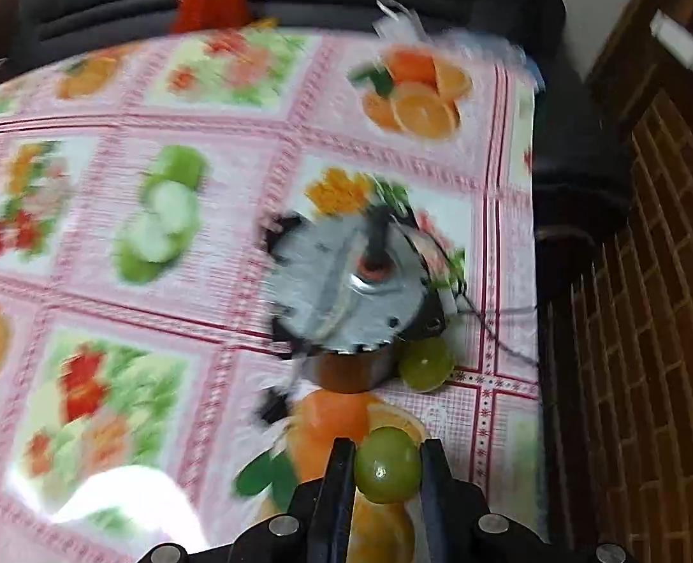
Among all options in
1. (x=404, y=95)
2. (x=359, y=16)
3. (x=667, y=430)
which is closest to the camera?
(x=404, y=95)

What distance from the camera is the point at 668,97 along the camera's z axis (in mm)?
580

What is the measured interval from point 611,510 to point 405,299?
32.18 inches

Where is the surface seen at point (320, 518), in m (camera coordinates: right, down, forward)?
(-0.007, 0.051, 0.074)

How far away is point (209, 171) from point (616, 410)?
839 mm

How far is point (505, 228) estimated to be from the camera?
224mm

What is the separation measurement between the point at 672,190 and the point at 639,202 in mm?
123

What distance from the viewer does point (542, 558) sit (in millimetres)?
54

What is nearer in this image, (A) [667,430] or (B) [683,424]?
(B) [683,424]

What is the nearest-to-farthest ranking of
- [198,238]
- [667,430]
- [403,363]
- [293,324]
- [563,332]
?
[293,324], [403,363], [198,238], [667,430], [563,332]

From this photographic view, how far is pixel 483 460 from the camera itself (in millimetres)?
154

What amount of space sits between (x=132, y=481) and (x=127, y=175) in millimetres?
172

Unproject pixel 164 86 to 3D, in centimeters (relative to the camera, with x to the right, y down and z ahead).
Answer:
(-12.5, -13.7, 22.4)

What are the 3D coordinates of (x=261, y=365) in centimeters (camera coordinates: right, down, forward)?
(-4.0, 3.8, 17.6)

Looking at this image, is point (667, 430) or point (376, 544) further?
point (667, 430)

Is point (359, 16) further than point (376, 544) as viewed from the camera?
Yes

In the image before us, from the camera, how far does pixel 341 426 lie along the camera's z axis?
161 mm

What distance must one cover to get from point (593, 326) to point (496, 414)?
0.83 metres

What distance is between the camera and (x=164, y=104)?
0.724 ft

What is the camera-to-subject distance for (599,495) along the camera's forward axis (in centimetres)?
62.5

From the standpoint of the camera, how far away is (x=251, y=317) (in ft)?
0.62

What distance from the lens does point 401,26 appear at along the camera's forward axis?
78.4 centimetres

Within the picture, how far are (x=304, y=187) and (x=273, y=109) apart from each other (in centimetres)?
6.0
